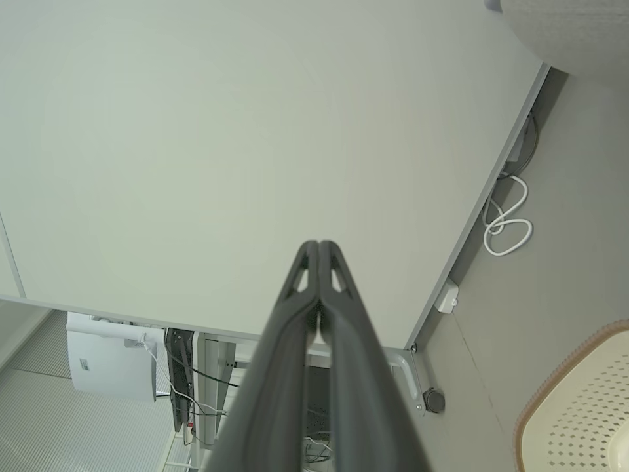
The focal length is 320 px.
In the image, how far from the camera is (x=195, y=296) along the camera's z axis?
907 mm

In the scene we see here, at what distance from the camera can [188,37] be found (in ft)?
1.911

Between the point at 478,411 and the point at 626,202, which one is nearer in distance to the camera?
the point at 626,202

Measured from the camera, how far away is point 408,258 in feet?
2.750

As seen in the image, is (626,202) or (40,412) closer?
(626,202)

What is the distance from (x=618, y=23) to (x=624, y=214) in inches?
16.21

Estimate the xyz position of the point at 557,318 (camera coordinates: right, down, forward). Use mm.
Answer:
(449, 154, 566)

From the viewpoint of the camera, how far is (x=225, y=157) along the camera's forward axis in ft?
2.296

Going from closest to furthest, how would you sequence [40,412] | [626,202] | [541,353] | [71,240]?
[626,202], [541,353], [71,240], [40,412]

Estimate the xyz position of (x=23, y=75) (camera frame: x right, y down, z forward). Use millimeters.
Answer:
(-576, -318, 607)

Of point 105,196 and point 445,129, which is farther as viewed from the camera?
point 105,196

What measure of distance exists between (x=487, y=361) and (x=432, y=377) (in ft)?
0.905

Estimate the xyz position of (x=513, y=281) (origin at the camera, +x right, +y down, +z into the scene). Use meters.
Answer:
(0.446, 0.102, 0.696)

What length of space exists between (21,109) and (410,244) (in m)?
0.915

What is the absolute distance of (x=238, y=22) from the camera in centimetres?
57.0

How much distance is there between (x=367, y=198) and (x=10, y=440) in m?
2.758

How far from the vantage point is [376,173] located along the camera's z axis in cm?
71.7

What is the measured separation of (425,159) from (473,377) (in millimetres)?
551

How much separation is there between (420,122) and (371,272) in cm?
39.9

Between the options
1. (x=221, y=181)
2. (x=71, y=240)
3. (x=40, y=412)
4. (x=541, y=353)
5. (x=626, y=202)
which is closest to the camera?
(x=626, y=202)

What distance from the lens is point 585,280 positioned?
20.60 inches

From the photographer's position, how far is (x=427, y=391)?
2.957ft

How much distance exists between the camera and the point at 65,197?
0.745 metres
